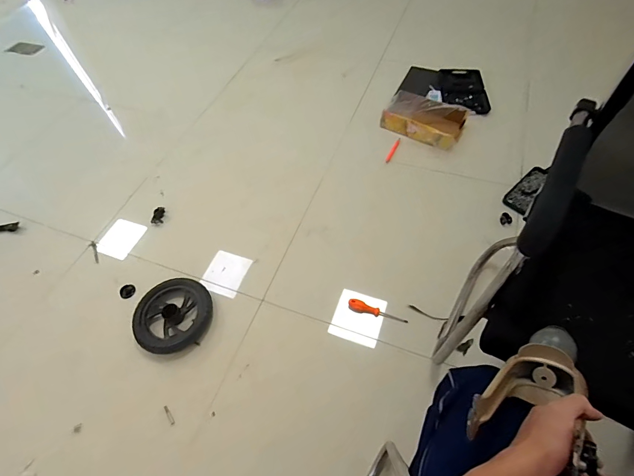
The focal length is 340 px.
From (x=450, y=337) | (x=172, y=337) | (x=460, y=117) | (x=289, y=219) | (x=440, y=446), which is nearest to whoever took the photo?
(x=440, y=446)

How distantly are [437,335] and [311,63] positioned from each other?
1772 mm

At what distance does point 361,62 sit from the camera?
2.012 meters

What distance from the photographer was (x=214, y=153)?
4.937 ft

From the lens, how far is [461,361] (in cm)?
104.7

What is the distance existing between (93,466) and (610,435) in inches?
56.99

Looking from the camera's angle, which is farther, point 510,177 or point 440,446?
point 510,177

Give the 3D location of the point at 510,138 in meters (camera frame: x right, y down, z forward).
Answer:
(0.826, -0.423, 1.436)

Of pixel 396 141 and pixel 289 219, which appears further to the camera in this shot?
pixel 396 141

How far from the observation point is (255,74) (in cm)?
199.9

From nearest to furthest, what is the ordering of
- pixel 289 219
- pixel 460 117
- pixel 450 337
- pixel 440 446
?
pixel 440 446 < pixel 450 337 < pixel 289 219 < pixel 460 117

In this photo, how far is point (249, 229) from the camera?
136.4 cm

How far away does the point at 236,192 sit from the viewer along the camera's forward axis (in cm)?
142.5

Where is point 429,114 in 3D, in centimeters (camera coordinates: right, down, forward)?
(52.5, -57.3, 156.7)

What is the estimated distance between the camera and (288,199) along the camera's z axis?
140.7 cm

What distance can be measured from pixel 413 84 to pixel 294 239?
3.577 ft

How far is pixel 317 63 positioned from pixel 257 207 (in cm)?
120.3

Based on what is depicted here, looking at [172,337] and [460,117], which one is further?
[460,117]

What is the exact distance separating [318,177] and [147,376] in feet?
3.205

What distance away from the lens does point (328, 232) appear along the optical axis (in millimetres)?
1438

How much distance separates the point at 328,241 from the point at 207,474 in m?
0.898

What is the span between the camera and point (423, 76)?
1754mm

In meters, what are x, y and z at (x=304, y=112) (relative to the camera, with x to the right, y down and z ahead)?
(-0.068, -0.664, 1.779)
